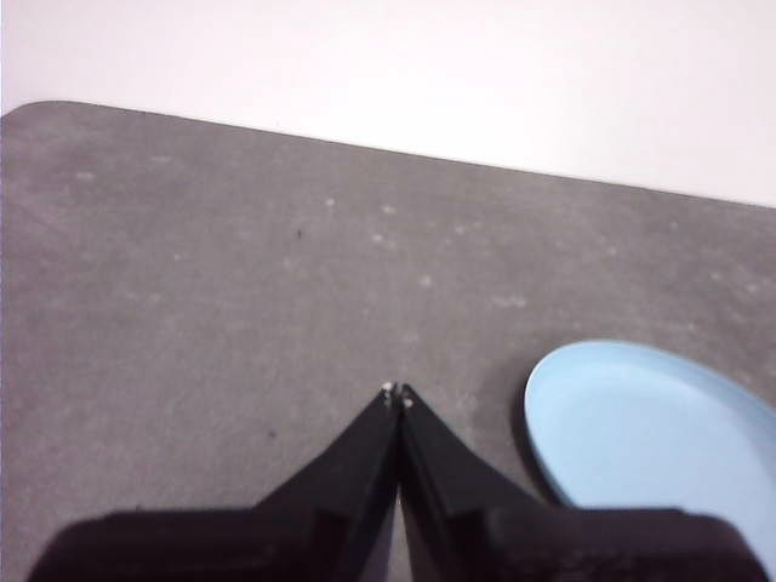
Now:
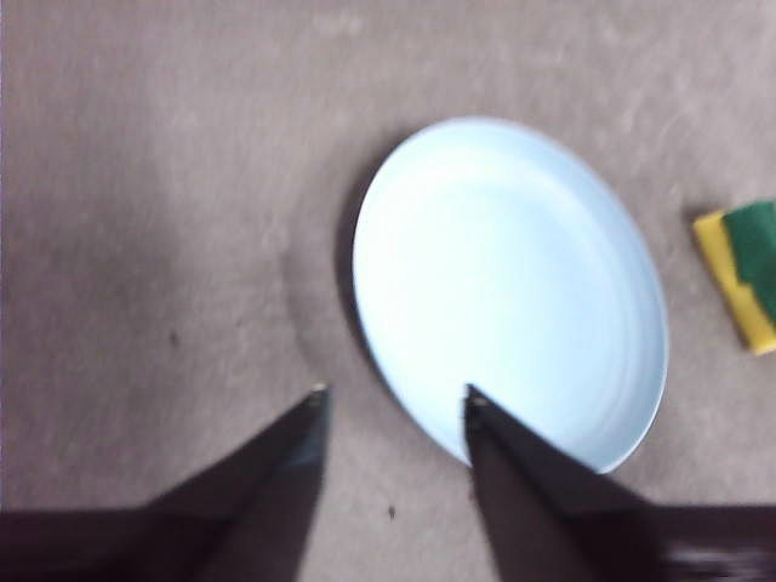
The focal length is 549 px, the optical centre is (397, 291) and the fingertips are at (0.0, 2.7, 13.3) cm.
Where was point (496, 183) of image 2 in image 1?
[648, 388]
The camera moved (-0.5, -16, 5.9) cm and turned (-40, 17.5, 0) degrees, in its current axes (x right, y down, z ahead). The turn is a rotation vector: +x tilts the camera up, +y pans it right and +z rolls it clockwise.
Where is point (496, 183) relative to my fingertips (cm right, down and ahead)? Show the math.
Same point in image 1: (648, 388)
Lens distortion: small
Corrected for the turn = (648, 388) rotated by (40, -17.5, 0) degrees = (478, -19)
Parallax in y = -19 - 183 = -202 px
Pixels from centre = -19 - 291 = -310 px
Depth = (focal length * move down - pixels from centre * move ahead) / parallax = (549 * (-16) - (-310) * 5.9) / (-202) = (-8784 - (-1829)) / (-202) = -6955 / (-202) = 34.4 cm
Right of the camera = (x - centre x) * depth / focal length = (496 - 397) * 34.4 / 549 = 6.2 cm
Down from the camera = (y - centre y) * depth / focal length = (183 - 291) * 34.4 / 549 = -6.8 cm
From the fingertips = (right, down, depth) - fingertips = (6.2, -6.8, 34.4) - (0.0, 2.7, 13.3) = (6.2, -9.5, 21.1) cm
Would closing now pinch that exact spot? no
